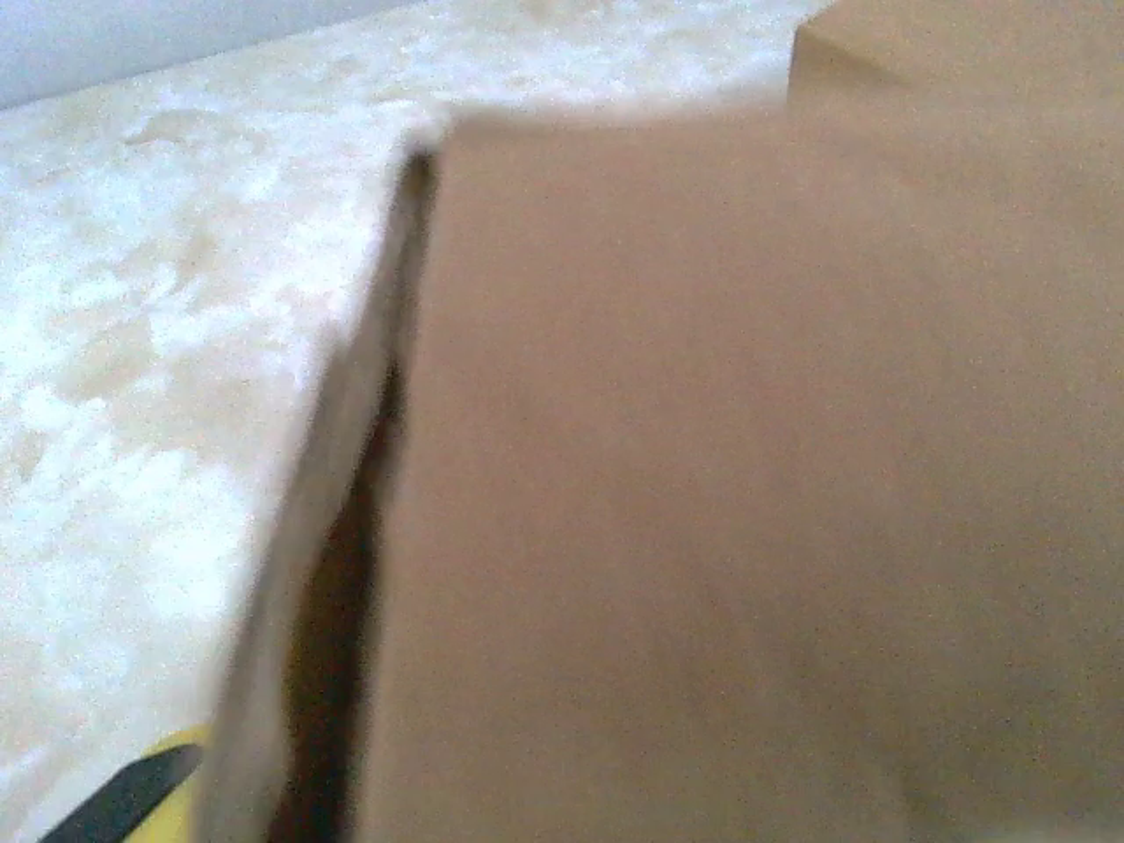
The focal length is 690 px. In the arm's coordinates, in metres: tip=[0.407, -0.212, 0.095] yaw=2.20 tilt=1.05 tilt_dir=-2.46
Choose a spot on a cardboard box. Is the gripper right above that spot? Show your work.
Cardboard box: at (896, 30)
Where the gripper would land: (585, 766)
Error right in the picture ≈ 0.102 m
Error up in the picture ≈ 0.196 m
Picture right, in the arm's axes = (cos(yaw), sin(yaw)) = (cos(2.20), sin(2.20)) = (-0.589, 0.808)
Picture up, in the arm's axes = (-sin(yaw), cos(yaw)) = (-0.808, -0.589)
Move = error right × picture right + error up × picture up = 0.102 × (-0.589, 0.808) + 0.196 × (-0.808, -0.589) = (-0.218, -0.033) m
Target = tip + move = (0.407, -0.212) + (-0.218, -0.033) = (0.189, -0.245) m
Distance to move = √((-0.218)² + (-0.033)²) = 0.220 m
Lined up (within 0.02 m)? 0.220 ≥ 0.02, so no
